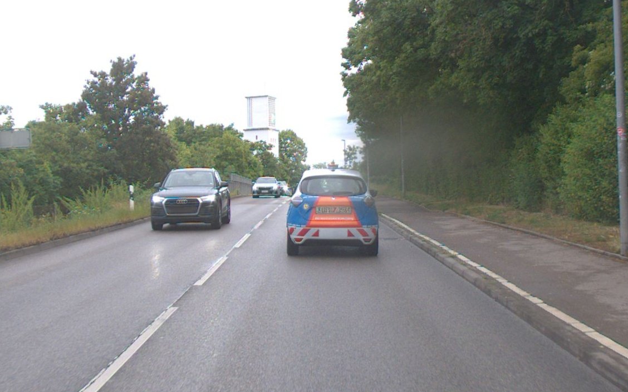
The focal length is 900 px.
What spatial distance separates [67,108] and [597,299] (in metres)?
31.7

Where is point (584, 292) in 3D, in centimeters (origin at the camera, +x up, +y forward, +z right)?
(-105, 1026, 310)

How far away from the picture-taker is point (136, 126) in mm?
42437

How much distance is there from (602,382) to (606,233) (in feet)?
32.7

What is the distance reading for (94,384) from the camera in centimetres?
651

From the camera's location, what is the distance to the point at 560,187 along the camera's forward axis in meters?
20.3

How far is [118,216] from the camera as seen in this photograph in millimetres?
25628

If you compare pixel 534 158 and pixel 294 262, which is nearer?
pixel 294 262

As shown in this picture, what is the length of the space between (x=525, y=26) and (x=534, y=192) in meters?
4.57

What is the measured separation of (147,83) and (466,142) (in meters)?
14.5

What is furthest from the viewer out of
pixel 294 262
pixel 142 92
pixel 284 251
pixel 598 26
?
pixel 142 92

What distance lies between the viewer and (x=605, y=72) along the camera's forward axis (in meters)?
20.0

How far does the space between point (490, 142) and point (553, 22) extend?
1160 centimetres

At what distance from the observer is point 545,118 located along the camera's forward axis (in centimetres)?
2834

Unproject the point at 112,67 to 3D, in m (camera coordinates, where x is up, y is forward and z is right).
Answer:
(5.43, 39.65, -8.85)

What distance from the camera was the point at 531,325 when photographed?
352 inches

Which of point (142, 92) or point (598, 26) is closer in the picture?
point (598, 26)

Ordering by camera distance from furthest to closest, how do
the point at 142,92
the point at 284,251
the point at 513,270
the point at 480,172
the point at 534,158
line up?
the point at 142,92 > the point at 480,172 > the point at 534,158 > the point at 284,251 > the point at 513,270

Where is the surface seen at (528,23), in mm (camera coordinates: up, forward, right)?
(4526, 24461, 5903)

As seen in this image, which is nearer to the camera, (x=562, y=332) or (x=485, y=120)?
(x=562, y=332)

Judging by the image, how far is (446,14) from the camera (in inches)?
1039

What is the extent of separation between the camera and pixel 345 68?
64862 millimetres

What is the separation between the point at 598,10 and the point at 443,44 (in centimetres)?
773
